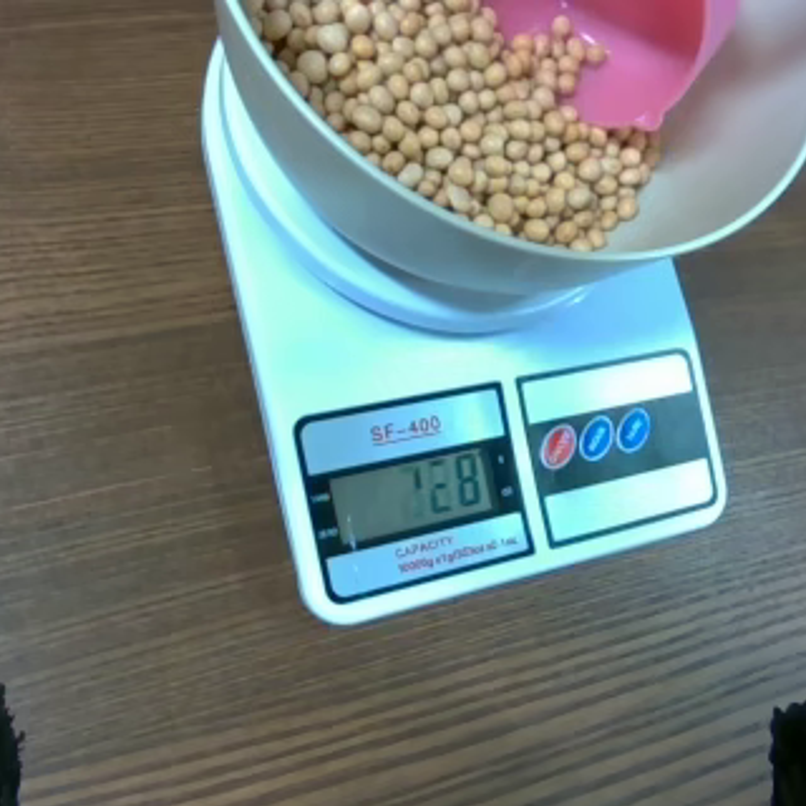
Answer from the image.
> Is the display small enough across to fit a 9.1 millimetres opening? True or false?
false
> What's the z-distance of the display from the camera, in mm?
246
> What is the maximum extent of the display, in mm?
50
